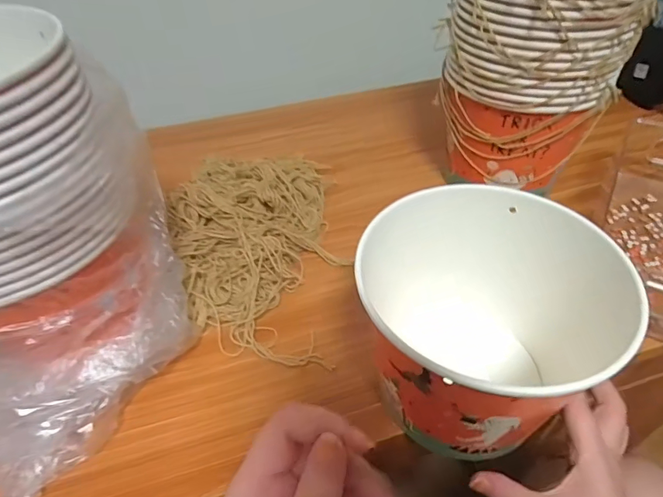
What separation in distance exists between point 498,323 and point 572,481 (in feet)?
0.38

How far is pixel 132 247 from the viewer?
1.052ft

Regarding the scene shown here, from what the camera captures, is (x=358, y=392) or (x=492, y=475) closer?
(x=492, y=475)

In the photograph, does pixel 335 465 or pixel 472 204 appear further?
pixel 472 204

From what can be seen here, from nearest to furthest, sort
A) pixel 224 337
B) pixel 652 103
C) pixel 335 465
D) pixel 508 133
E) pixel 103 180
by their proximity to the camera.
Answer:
pixel 335 465, pixel 103 180, pixel 224 337, pixel 508 133, pixel 652 103

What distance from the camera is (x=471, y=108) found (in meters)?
0.43

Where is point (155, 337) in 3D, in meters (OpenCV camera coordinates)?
(-0.139, 0.070, 0.337)

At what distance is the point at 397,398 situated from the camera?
1.113ft

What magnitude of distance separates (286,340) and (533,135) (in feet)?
1.02

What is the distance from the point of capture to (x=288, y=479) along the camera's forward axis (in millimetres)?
203

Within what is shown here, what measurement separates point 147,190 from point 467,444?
0.30 m

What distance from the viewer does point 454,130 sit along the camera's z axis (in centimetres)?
47.1

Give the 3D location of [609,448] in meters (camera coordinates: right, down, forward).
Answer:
(0.201, 0.145, 0.308)

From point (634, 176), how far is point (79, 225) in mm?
600

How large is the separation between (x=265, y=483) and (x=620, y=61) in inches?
17.42

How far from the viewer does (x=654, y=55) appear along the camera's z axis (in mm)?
621

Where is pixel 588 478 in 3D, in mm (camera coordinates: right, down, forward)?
(176, 158, 292)

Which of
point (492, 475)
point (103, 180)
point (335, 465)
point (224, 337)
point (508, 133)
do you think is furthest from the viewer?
point (508, 133)

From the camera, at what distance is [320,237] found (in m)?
0.48

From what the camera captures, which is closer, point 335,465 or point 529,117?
point 335,465

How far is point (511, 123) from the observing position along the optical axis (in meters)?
0.42

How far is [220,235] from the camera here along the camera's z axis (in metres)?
0.43

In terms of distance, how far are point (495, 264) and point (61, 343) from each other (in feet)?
1.06
